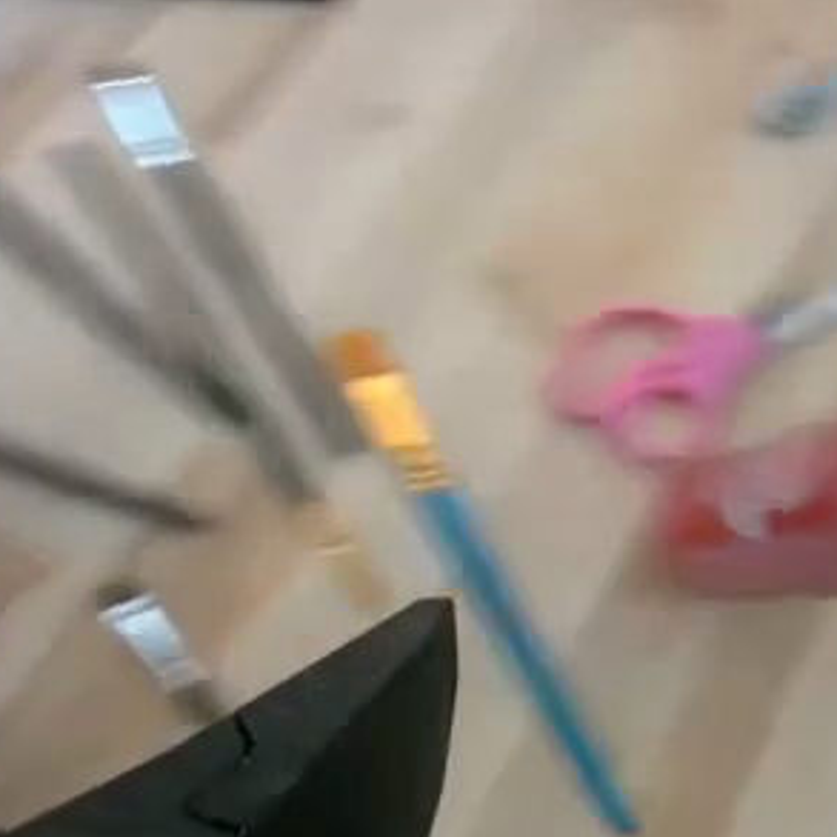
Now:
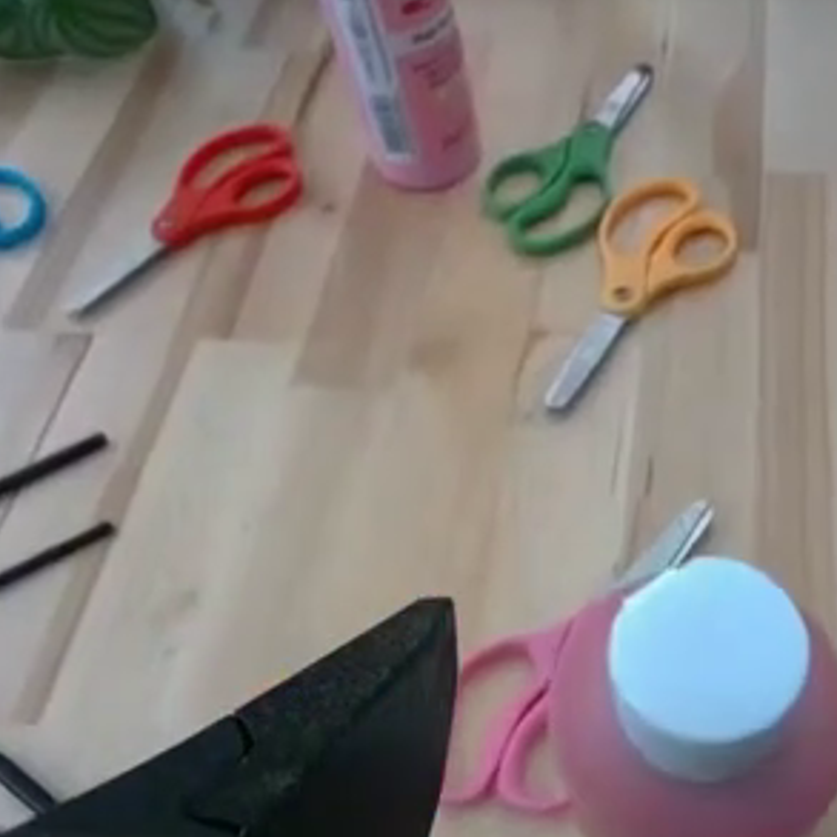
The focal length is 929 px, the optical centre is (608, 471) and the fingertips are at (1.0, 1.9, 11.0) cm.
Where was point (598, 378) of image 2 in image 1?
[824, 122]
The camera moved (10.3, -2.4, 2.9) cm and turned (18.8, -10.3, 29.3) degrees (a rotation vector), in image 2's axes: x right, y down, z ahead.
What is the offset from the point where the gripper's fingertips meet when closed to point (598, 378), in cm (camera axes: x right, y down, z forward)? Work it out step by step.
Same point in image 1: (824, 122)
Lens distortion: small
With the camera's turn undone = (824, 122) rotated by (-18.8, 10.3, -29.3) degrees = (857, 325)
Parallax in x = 857 - 598 = 259 px
Pixels from centre = 857 - 608 = 249 px
Depth = (focal length * move right - pixels from centre * move ahead) / parallax = (929 * 10.3 - 249 * 2.9) / 259 = (9568.7 - 722.1) / 259 = 8846.6 / 259 = 34.2 cm
Right of the camera = (x - centre x) * depth / focal length = (598 - 608) * 34.2 / 929 = -0.4 cm
Down from the camera = (y - centre y) * depth / focal length = (378 - 471) * 34.2 / 929 = -3.4 cm
Offset = (right, down, depth) - fingertips = (-0.4, -3.4, 34.2) - (1.0, 1.9, 11.0) = (-1.4, -5.3, 23.2) cm
Between the fingers? no
